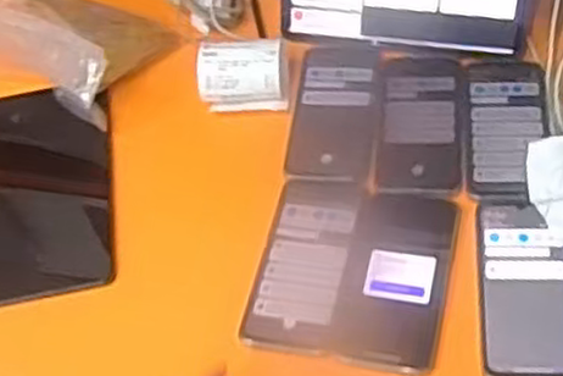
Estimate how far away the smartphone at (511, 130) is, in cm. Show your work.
Edges: (505, 61), (505, 199)
Real span parallel to the image plane ≈ 13.2 cm
Span in the image = 199 − 61 = 138 px
Focal length ≈ 870 px
Depth = focal length × real span / span in the image = 870 × 13.2 / 138 = 83.2 cm
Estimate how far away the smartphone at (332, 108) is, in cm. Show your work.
Edges: (346, 44), (326, 181)
Real span parallel to the image plane ≈ 13.7 cm
Span in the image = √((346 − 326)² + (181 − 44)²) = 138 px
Depth = focal length × real span / span in the image = 870 × 13.7 / 138 = 86.4 cm
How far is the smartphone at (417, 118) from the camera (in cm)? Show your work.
Edges: (418, 57), (417, 193)
Real span parallel to the image plane ≈ 13.2 cm
Span in the image = √((418 − 417)² + (193 − 57)²) = 136 px
Depth = focal length × real span / span in the image = 870 × 13.2 / 136 = 84.4 cm
